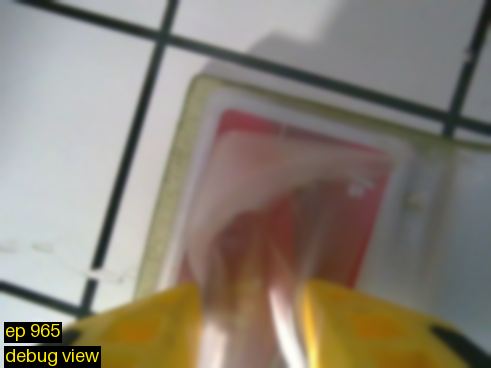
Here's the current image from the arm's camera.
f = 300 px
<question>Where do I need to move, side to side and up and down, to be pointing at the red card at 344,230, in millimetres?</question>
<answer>right 30, up 16</answer>
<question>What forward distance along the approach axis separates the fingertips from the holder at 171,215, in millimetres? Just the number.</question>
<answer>20</answer>
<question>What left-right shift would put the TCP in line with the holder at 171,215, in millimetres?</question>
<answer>left 27</answer>
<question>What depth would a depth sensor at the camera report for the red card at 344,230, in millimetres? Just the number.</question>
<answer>98</answer>
